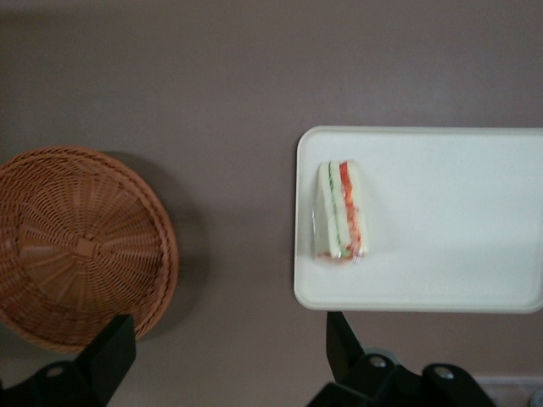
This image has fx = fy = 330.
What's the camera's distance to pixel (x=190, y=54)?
About 45.2 cm.
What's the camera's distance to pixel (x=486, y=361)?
About 50.6 cm.
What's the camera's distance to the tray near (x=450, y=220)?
About 47.4 cm.
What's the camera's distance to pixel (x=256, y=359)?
About 51.8 cm.
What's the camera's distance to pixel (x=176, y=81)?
About 45.8 cm.
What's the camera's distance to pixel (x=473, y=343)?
About 50.2 cm.
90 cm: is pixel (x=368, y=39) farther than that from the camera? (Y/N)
N.
